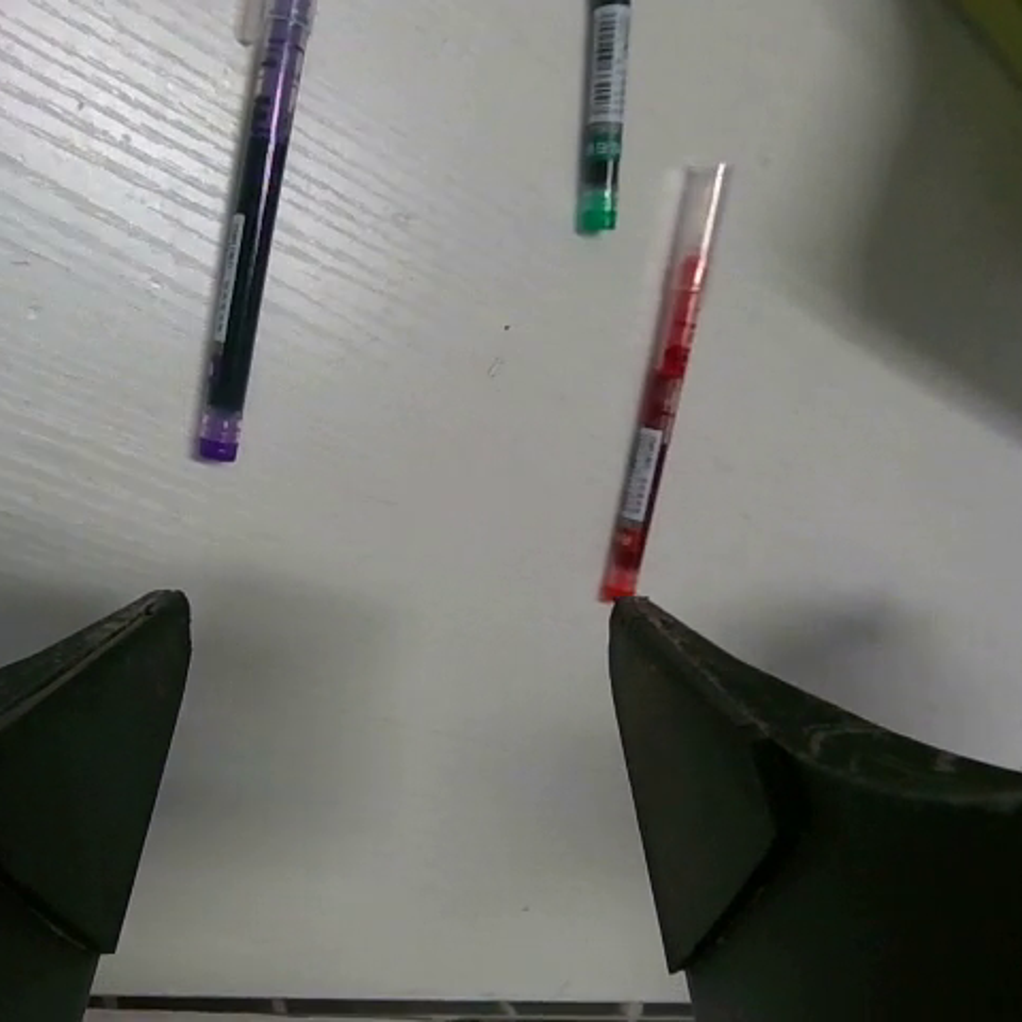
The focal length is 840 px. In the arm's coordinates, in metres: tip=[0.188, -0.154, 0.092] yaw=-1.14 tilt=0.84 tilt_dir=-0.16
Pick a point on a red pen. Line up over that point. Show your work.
Red pen: at (703, 190)
Where the gripper would land: (242, 527)
Gap right in the image ~ 0.150 m
Gap up in the image ~ 0.094 m
Image right, in the arm's axes = (cos(yaw), sin(yaw)) = (cos(-1.14), sin(-1.14)) = (0.418, -0.909)
Image up, in the arm's axes = (-sin(yaw), cos(yaw)) = (0.909, 0.418)
Move = gap right * image right + gap up * image up = 0.150 * (0.418, -0.909) + 0.094 * (0.909, 0.418) = (0.148, -0.097) m
Goal = tip + move = (0.188, -0.154) + (0.148, -0.097) = (0.336, -0.251) m
Length of the move = sqrt(0.148**2 + (-0.097)**2) = 0.177 m
Lined up already (within 0.02 m)? 0.177 >= 0.02, so no
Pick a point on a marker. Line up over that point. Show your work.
Marker: at (243, 307)
Where the gripper would land: (242, 527)
Gap right in the image ~ 0.000 m
Gap up in the image ~ 0.055 m
Image right, in the arm's axes = (cos(yaw), sin(yaw)) = (cos(-1.14), sin(-1.14)) = (0.418, -0.909)
Image up, in the arm's axes = (-sin(yaw), cos(yaw)) = (0.909, 0.418)
Move = gap right * image right + gap up * image up = 0.000 * (0.418, -0.909) + 0.055 * (0.909, 0.418) = (0.050, 0.023) m
Goal = tip + move = (0.188, -0.154) + (0.050, 0.023) = (0.238, -0.131) m
Length of the move = sqrt(0.050**2 + 0.023**2) = 0.055 m
Lined up already (within 0.02 m)? 0.055 >= 0.02, so no
